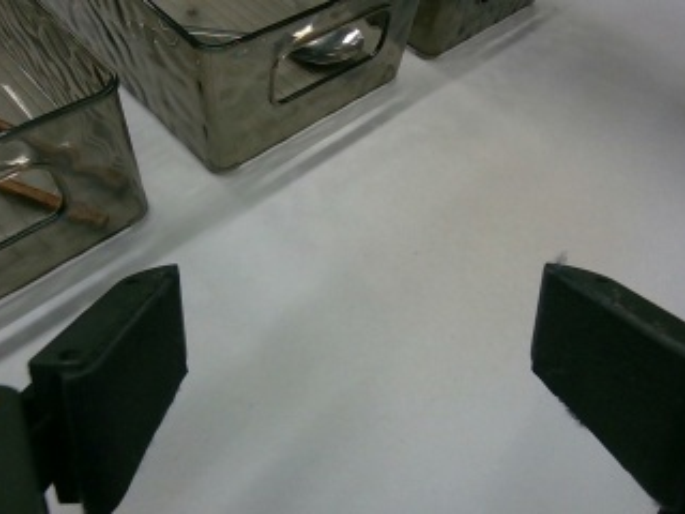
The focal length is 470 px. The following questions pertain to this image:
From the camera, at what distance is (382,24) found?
0.890ft

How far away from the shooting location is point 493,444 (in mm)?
193

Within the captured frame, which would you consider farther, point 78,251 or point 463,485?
point 78,251

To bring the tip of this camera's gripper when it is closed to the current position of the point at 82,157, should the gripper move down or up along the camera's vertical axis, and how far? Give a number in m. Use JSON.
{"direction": "up", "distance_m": 0.045}

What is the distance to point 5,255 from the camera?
175 mm

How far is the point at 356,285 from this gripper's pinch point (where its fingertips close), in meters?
0.110

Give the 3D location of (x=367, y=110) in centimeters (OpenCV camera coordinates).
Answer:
(1.5, -9.2, 29.3)

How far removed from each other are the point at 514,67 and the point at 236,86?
230 millimetres

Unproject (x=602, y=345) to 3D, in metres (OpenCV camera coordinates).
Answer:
(0.044, 0.015, 0.080)

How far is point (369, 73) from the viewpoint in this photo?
0.283 meters

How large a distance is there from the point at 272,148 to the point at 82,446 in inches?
8.55

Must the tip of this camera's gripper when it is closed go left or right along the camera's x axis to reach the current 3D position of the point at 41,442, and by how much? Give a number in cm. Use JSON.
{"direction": "left", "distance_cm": 4.6}

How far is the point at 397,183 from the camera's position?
263mm

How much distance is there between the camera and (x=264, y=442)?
7.03 inches

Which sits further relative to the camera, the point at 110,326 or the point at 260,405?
the point at 260,405

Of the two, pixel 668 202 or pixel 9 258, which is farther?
pixel 668 202

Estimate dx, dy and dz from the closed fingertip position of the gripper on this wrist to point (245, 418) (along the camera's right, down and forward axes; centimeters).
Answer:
(-4.3, 5.6, 6.8)

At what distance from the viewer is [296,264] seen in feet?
0.736

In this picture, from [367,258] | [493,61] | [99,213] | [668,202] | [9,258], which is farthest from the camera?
[493,61]

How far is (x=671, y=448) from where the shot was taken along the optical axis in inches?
2.71

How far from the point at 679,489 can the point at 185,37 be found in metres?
0.202

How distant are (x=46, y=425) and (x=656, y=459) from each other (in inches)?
3.49

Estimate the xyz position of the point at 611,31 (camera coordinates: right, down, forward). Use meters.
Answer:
(0.224, -0.189, 0.395)

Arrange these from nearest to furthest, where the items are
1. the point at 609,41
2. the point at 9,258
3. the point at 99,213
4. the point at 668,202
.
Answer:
the point at 9,258 → the point at 99,213 → the point at 668,202 → the point at 609,41

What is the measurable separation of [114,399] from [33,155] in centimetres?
12.6

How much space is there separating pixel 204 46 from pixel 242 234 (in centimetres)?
8.7

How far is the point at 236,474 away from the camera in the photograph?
0.561 ft
